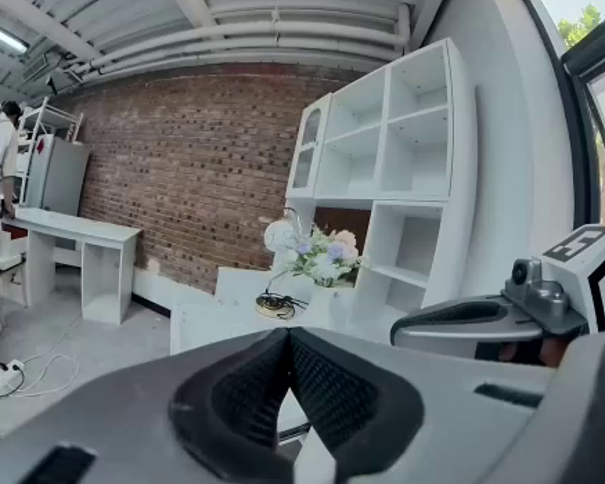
[request] Give the depth of the desk at (241, 291) relative to the camera. Measure in inches. Answer in JSON.
[reply] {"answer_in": 36.7}
[request] Tell me by how much the surface at (316, 284) is farther from the camera than the surface at (467, 304). Measure in inches. Answer in JSON.
[reply] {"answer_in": 15.5}
[request] how far away is the surface at (179, 134) from the camera in this shot
Measure in inches. Answer in JSON.
[reply] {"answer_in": 65.4}
[request] Is it the case that the surface at (186, 324) is closer to the camera than the surface at (363, 215)? Answer in JSON.
[reply] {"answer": true}
